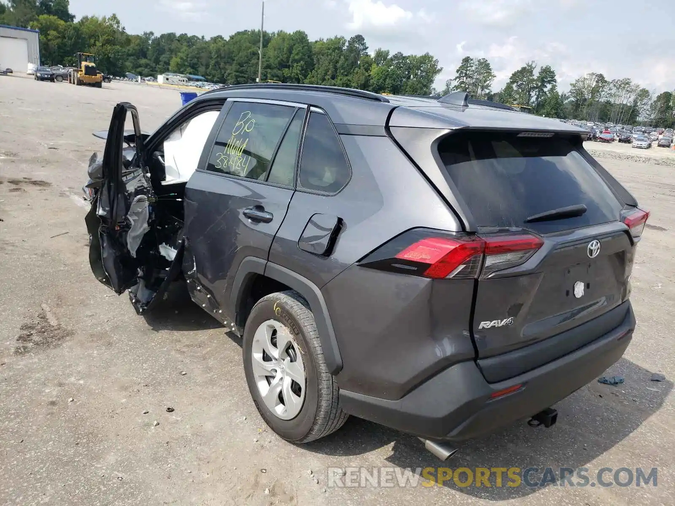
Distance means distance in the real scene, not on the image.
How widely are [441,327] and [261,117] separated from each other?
185 centimetres

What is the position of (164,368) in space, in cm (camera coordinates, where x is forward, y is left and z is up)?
(354, 120, -80)

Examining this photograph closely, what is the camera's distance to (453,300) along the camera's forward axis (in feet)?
6.84

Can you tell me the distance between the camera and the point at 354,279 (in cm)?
228

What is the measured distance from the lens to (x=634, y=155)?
3500 cm

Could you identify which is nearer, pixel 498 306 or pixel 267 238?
pixel 498 306

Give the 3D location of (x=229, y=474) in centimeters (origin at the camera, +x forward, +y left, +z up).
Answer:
(260, 55, -113)

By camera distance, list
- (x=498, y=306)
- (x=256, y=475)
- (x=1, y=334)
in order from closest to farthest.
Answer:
(x=498, y=306), (x=256, y=475), (x=1, y=334)

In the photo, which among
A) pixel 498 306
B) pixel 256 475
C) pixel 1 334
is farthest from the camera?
pixel 1 334

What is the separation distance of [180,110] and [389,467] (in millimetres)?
2974

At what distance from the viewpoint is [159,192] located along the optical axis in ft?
13.5

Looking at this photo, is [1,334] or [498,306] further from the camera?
[1,334]

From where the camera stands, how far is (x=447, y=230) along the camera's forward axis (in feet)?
6.84

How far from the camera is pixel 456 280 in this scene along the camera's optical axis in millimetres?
2068

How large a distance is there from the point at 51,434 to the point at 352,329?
182cm

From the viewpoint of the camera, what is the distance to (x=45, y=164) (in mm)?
10000

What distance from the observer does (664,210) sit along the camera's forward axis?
1180 centimetres

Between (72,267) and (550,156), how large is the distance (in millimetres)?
4586

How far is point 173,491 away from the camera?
247cm

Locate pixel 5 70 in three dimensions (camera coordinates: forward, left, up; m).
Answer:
(63.03, 41.08, 22.56)

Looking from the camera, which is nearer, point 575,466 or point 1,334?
point 575,466

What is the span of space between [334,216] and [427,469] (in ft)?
4.80

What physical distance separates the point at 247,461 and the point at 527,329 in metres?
1.59
